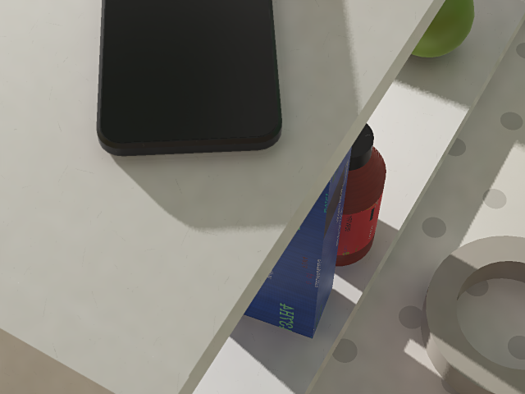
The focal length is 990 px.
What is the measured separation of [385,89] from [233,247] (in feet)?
0.360

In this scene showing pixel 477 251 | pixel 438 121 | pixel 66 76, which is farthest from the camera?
pixel 438 121

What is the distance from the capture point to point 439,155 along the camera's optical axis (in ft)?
2.298

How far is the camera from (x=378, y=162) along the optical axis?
1.947 ft

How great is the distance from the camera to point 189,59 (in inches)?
16.26

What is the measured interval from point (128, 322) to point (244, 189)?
7.1 centimetres

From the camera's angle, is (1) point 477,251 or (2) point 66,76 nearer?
(2) point 66,76

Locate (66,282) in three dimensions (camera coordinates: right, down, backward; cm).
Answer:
(-7.2, 3.2, -36.5)

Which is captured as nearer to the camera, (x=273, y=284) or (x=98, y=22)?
(x=98, y=22)

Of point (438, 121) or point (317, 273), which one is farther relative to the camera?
point (438, 121)

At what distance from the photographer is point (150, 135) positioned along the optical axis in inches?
15.43

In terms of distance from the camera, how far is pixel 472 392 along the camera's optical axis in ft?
2.005

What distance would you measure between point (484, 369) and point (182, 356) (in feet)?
1.012

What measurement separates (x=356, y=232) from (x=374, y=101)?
0.673 feet

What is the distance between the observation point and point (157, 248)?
373 millimetres

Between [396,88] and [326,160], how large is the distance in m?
0.352

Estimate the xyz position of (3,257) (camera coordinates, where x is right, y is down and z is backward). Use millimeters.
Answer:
(-97, 23, -371)

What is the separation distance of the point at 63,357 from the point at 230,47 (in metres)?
0.149

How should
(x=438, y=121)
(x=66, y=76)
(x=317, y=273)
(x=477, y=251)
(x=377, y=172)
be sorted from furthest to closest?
(x=438, y=121) → (x=477, y=251) → (x=377, y=172) → (x=317, y=273) → (x=66, y=76)

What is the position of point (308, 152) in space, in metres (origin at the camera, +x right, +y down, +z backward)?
(0.018, -0.018, -0.398)

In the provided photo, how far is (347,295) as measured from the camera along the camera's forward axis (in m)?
0.640

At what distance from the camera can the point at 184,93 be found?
40.3cm

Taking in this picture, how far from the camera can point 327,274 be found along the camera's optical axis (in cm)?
59.2
